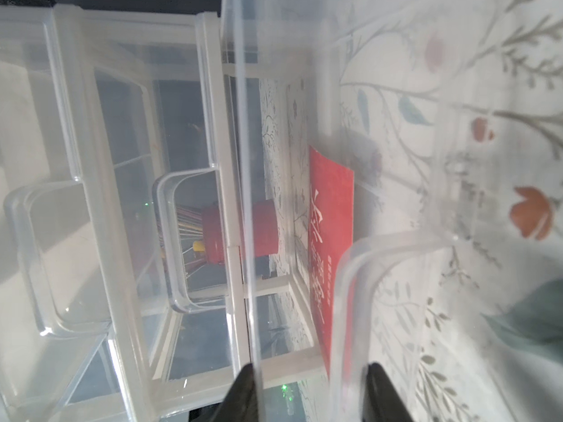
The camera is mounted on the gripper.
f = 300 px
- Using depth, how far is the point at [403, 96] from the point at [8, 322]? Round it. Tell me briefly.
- 23 centimeters or so.
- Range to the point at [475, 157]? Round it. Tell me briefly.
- About 8 centimeters.
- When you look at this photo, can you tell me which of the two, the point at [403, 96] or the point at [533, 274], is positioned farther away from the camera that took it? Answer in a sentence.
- The point at [403, 96] is more distant.
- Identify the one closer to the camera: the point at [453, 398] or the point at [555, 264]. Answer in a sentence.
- Pretty sure it's the point at [555, 264].
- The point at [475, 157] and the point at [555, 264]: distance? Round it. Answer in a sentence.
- I'd say 3 centimeters.
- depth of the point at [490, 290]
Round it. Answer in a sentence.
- It's about 8 centimeters away.
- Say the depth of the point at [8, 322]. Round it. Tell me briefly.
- 18 centimeters from the camera.
